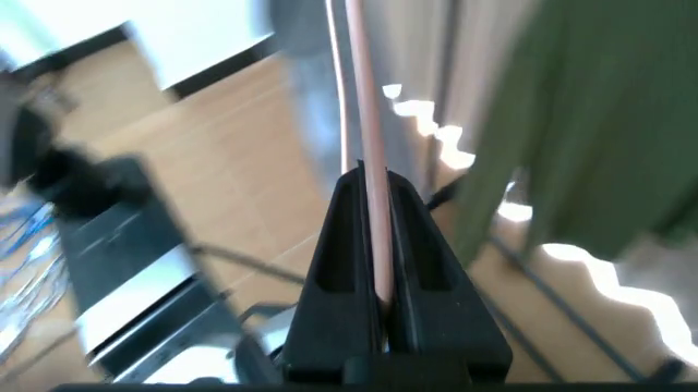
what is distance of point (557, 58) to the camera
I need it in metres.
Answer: 0.416 m
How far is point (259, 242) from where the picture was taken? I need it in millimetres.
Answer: 1352 mm
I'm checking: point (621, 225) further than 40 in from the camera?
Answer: No
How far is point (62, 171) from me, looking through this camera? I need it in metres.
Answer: 0.445 m
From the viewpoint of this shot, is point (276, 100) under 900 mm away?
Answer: No
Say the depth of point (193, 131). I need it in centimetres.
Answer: 176.5 cm
